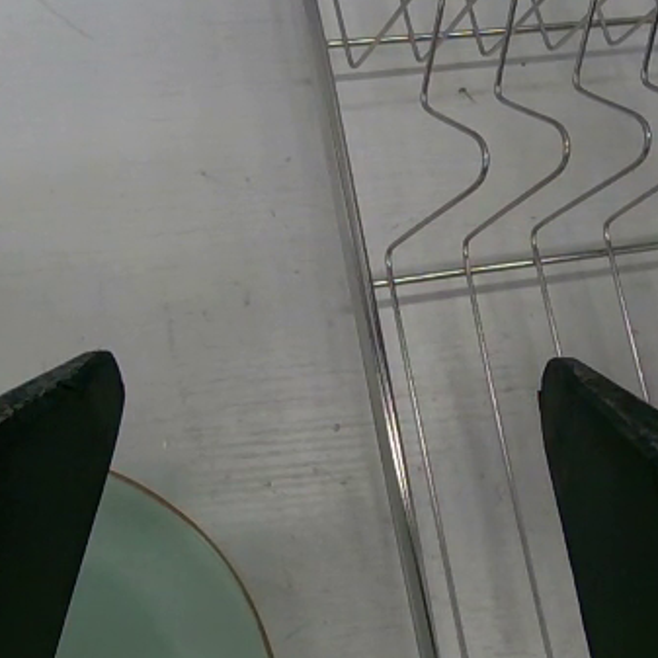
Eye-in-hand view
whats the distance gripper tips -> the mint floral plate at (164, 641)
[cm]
roughly 16.9 centimeters
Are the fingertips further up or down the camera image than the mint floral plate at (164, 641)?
up
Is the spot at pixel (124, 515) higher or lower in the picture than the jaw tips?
lower
